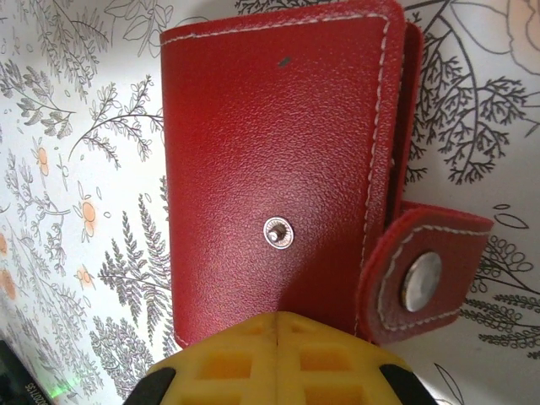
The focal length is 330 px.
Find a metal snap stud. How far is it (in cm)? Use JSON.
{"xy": [423, 278], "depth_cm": 6.2}
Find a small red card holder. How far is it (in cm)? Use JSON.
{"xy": [289, 103], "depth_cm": 7.5}
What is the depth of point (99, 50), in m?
0.147
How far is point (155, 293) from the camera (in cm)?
15.5
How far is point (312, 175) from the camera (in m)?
0.076
